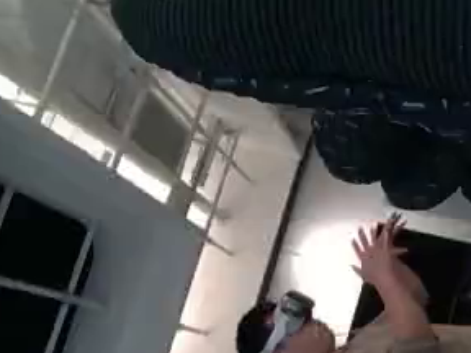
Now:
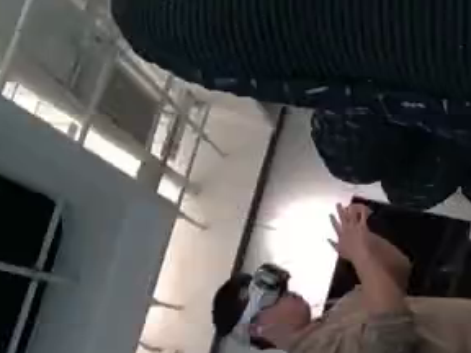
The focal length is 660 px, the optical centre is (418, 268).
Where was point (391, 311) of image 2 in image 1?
[417, 336]
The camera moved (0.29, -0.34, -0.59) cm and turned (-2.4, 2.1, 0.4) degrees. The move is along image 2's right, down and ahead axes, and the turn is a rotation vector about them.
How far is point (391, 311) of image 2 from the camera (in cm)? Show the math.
Same point in image 1: (417, 336)
Lens distortion: small
With the camera's turn undone = (417, 336) rotated by (2.4, -2.1, -0.4) degrees = (393, 308)
Shift in y = 308 - 311 = -3 px, too small to triangulate
Depth by eye ~ 128.3 cm
